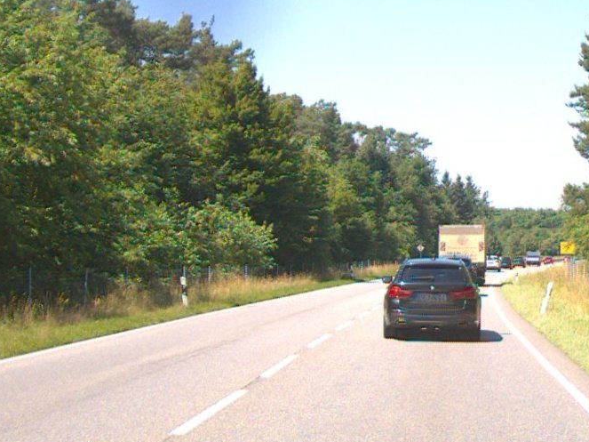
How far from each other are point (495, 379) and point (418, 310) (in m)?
7.57

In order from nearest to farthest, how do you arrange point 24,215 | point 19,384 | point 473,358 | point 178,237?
point 19,384 → point 473,358 → point 24,215 → point 178,237

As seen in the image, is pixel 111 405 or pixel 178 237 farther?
pixel 178 237

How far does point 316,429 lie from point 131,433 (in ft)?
5.34

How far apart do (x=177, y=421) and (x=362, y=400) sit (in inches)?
102

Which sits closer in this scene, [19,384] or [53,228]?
[19,384]

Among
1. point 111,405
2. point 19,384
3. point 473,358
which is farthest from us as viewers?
point 473,358

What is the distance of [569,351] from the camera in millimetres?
23386

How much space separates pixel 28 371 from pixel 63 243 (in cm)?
2595

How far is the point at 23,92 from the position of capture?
3906 cm

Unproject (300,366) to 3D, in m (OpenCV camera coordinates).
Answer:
(0.09, 1.93, 20.10)

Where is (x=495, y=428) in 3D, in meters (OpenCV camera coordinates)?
(1.83, 1.81, 12.97)

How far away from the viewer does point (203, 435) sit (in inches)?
486

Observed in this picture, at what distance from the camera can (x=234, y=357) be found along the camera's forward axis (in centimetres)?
2200

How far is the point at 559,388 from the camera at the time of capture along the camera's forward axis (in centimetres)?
1694

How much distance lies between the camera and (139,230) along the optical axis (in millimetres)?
59643

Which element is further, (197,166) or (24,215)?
(197,166)

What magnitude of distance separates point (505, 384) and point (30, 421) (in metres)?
6.42

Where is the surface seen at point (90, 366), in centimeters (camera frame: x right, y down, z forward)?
(-275, 189, 1980)

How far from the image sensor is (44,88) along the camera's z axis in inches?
1642

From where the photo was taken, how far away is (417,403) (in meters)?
15.2

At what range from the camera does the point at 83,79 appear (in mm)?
41893

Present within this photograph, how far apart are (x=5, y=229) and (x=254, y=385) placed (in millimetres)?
22438
